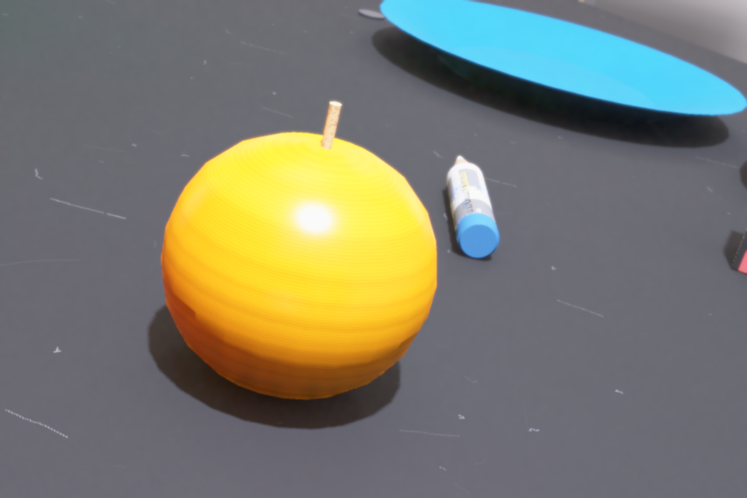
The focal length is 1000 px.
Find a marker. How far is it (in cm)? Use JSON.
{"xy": [471, 211], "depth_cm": 33.8}
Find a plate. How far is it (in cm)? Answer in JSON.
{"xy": [561, 64], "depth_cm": 65.9}
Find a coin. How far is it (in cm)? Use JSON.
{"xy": [371, 15], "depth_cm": 67.5}
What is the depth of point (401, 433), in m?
0.231
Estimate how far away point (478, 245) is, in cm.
33.2
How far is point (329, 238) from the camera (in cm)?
20.2
